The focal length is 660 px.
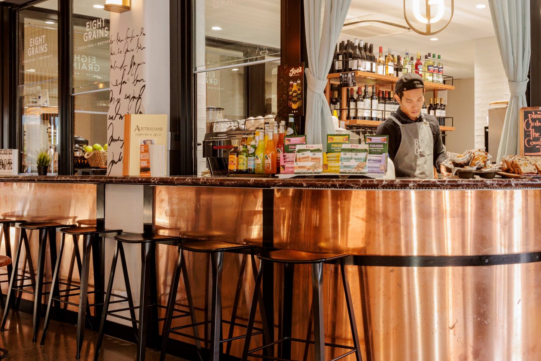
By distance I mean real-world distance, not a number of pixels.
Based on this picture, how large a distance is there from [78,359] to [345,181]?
94.6 inches

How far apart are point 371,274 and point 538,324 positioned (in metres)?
0.98

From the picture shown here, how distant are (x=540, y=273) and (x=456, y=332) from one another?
60 cm

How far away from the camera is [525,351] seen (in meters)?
3.46

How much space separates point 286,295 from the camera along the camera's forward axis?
3.77 m

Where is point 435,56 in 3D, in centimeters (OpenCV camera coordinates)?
(237, -178, 924)

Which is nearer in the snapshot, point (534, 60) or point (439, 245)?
point (439, 245)

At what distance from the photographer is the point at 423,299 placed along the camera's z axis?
3.35 metres

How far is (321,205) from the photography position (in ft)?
11.8

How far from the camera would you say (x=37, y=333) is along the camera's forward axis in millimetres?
5305

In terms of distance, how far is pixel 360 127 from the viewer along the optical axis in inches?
308

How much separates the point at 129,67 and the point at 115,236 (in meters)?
1.89

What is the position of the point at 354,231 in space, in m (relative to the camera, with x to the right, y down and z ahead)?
(0.45, 0.27, 3.47)

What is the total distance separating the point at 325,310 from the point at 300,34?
2184 mm

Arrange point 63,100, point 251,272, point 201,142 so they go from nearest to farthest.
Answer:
point 251,272
point 201,142
point 63,100

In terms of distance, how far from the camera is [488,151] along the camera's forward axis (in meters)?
7.24

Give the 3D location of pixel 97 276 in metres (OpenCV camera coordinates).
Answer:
(-1.29, 0.72, 5.18)

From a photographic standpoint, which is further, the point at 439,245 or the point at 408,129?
the point at 408,129

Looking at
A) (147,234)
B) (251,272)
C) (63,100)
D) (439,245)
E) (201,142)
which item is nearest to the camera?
(439,245)

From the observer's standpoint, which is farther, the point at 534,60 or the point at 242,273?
the point at 534,60

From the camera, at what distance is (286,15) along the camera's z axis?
4.95 m

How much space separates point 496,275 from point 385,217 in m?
0.66

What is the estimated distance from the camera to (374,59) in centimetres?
778
